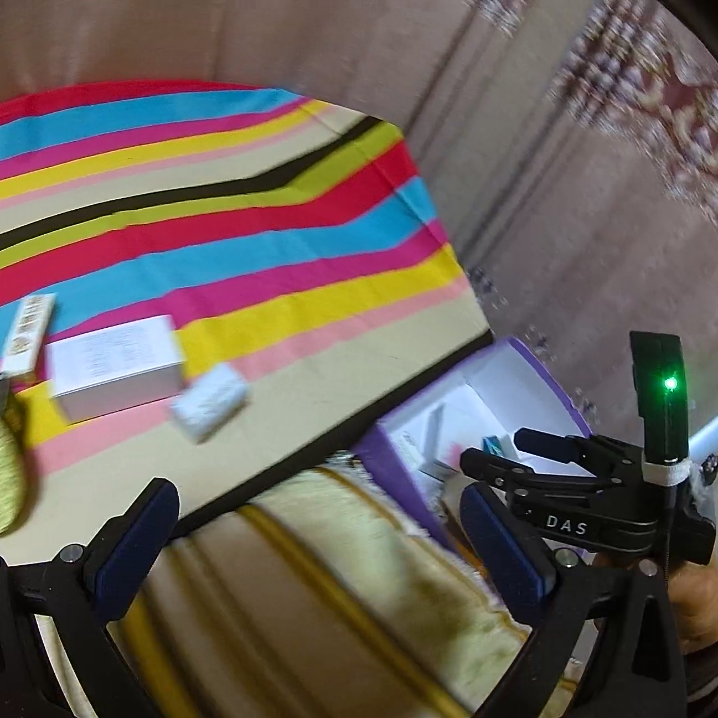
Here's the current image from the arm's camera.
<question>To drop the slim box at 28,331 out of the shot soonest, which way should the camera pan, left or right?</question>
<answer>Right</answer>
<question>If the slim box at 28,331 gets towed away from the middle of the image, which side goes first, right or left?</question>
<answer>Left</answer>
